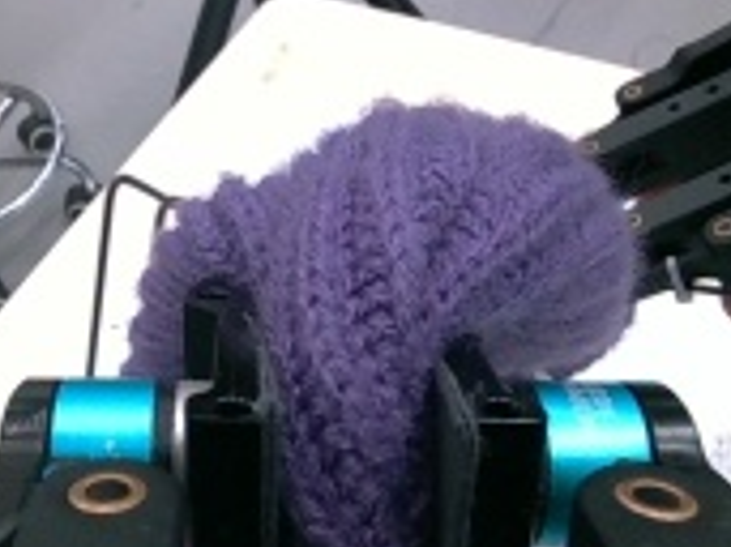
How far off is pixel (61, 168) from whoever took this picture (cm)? 142 centimetres.
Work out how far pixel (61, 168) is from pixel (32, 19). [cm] 45 centimetres.
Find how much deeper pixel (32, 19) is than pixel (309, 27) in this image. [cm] 105 centimetres.
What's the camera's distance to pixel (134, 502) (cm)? 7 centimetres.
